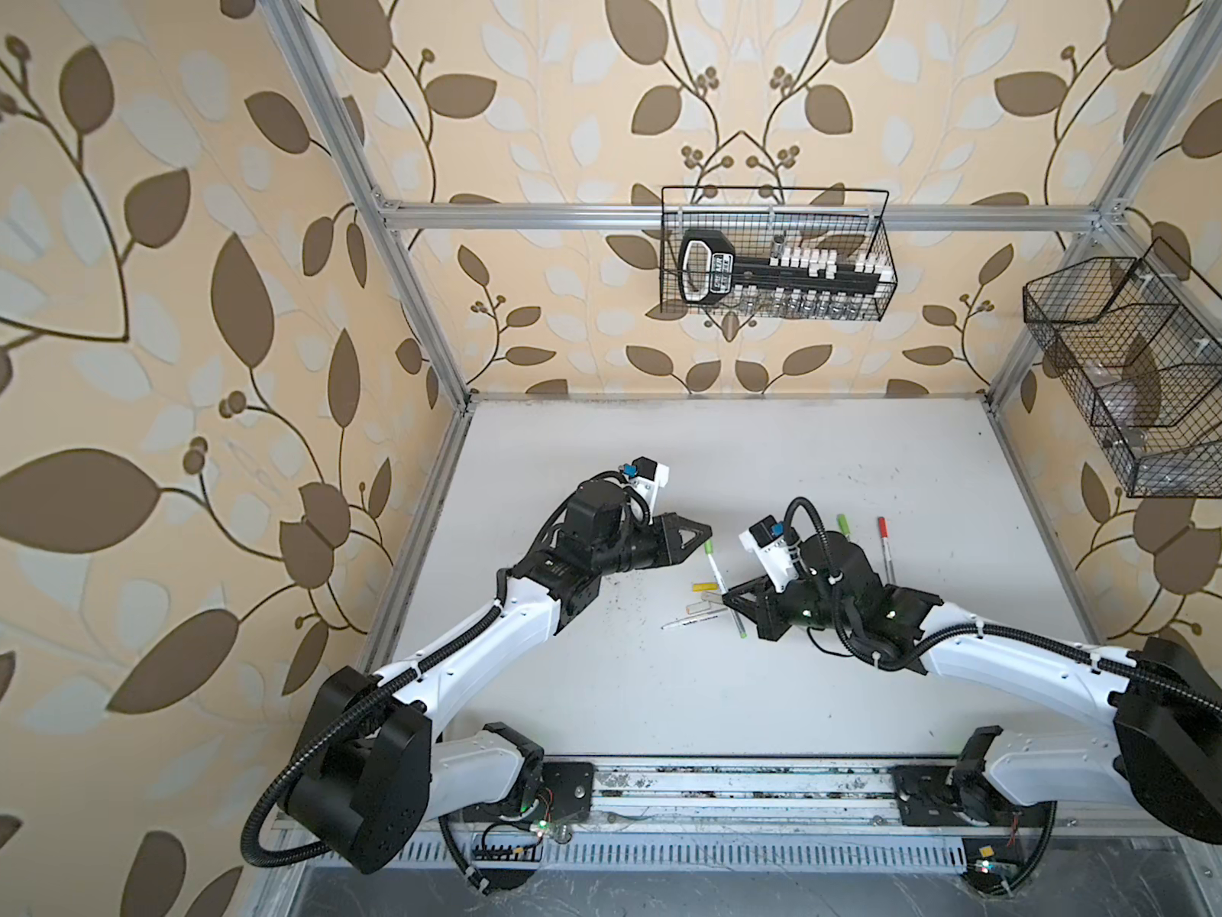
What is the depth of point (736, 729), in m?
0.836
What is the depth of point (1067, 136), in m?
0.857
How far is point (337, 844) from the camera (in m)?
0.412
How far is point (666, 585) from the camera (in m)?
0.954
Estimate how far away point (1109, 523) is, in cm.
93.5
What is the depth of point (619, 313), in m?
1.119
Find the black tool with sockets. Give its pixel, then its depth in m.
(711, 267), 0.856 m
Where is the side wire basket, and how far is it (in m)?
(1136, 359), 0.827 m
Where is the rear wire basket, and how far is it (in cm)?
(728, 251), 83.8 cm
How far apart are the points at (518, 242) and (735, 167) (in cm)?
40.3
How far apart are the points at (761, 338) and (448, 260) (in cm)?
61.8
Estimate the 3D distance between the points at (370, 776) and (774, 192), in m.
0.927
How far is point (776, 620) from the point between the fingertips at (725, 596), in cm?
10.4
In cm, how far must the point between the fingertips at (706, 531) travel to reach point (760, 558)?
10.6
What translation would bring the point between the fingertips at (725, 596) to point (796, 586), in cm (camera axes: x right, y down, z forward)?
8.5, -3.4, -8.3
